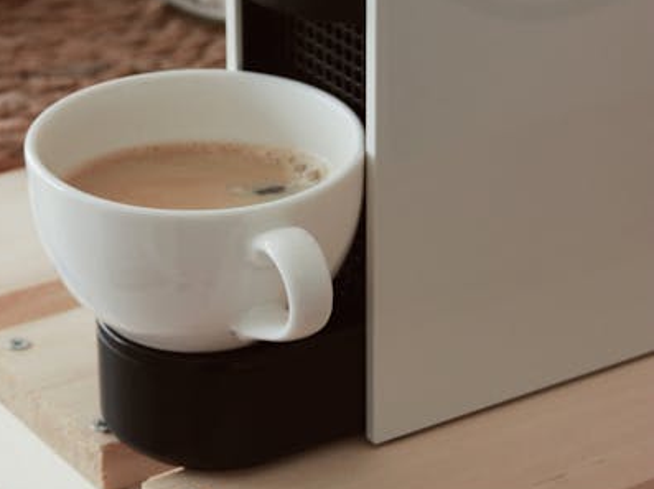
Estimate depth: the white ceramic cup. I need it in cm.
96.5
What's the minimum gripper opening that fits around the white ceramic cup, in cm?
10.6
